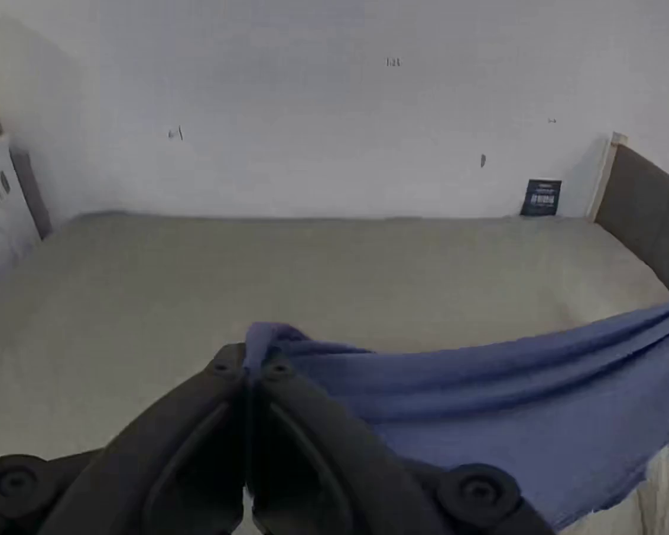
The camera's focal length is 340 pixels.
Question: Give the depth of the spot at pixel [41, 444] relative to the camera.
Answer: The depth is 37.3 cm.

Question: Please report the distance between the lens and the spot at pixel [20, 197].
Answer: Roughly 76.8 cm from the viewpoint.

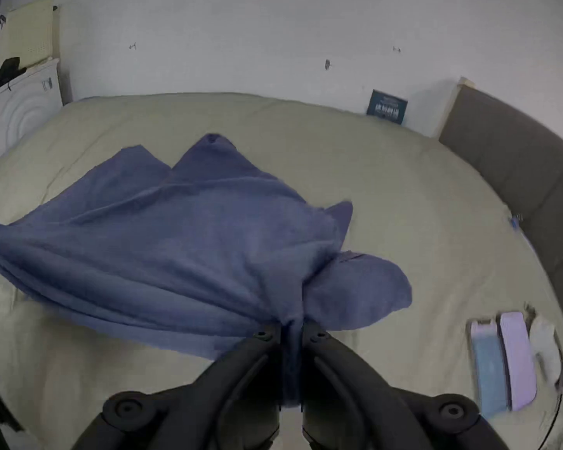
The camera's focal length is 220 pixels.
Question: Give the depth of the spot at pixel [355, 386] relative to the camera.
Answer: The depth is 5.4 cm.

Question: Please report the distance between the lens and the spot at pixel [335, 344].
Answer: Roughly 8.2 cm from the viewpoint.

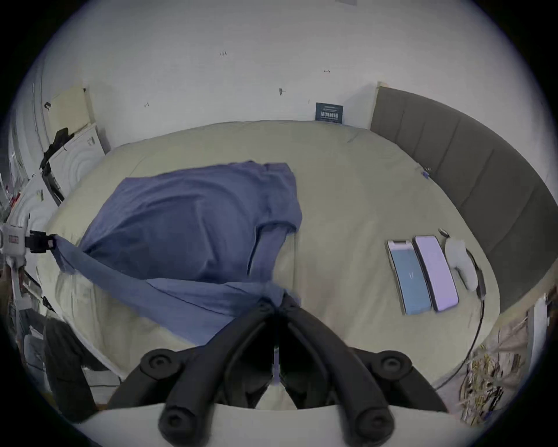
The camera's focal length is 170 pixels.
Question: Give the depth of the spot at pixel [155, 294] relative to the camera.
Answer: The depth is 16.4 cm.

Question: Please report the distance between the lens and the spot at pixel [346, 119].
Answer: Roughly 89.0 cm from the viewpoint.

